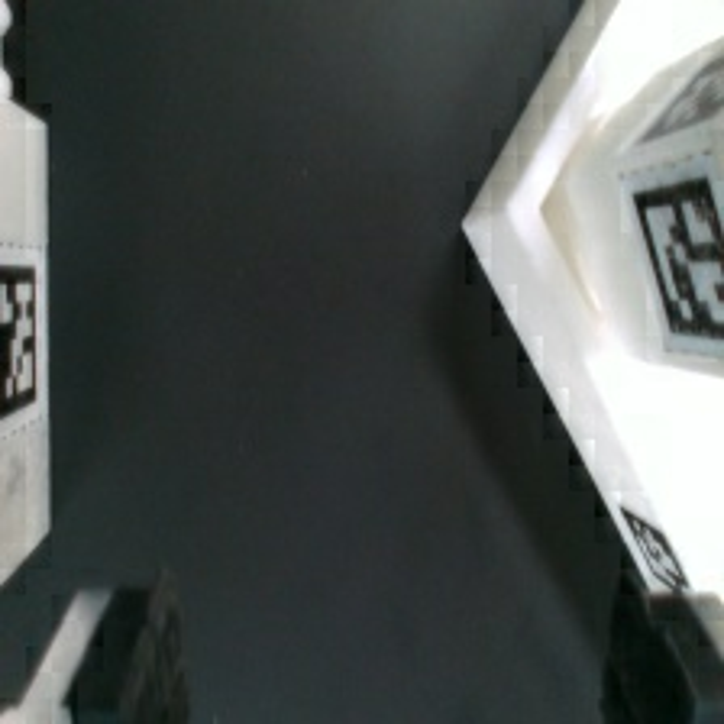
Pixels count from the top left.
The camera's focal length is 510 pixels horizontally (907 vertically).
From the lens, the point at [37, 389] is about 15 cm away.
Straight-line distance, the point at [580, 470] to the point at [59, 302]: 17 cm.
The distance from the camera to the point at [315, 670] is 17 cm.
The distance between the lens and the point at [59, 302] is 14 cm.
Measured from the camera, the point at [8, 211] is 13 cm away.
